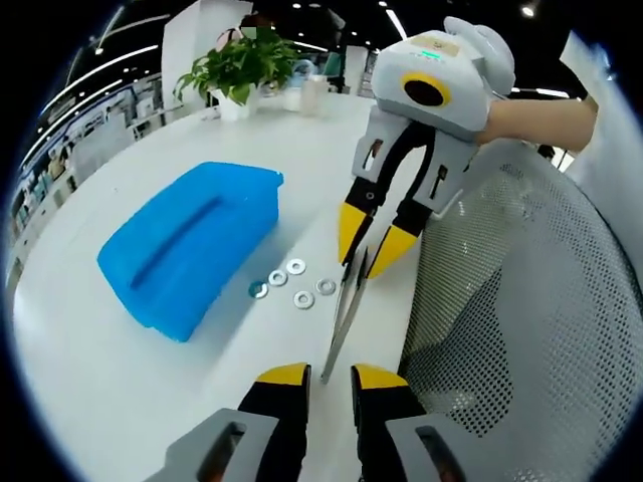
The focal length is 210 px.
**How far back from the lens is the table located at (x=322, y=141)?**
40.6 cm.

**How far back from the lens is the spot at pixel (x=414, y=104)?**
9.9 cm.

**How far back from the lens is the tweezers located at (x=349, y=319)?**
16.0 cm.

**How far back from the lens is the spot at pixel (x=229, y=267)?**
16.3 cm.

